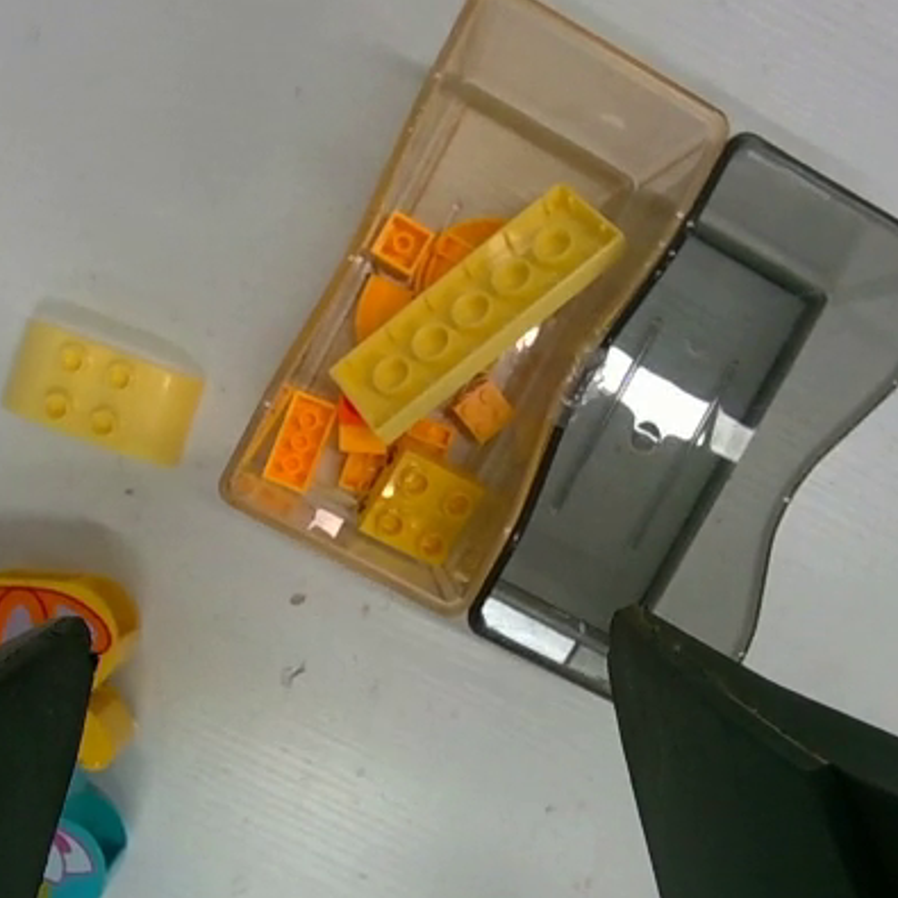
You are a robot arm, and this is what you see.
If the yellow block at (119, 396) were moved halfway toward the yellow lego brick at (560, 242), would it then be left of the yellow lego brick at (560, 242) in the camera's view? Yes.
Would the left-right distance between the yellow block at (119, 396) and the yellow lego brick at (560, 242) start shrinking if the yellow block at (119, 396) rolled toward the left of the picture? No.
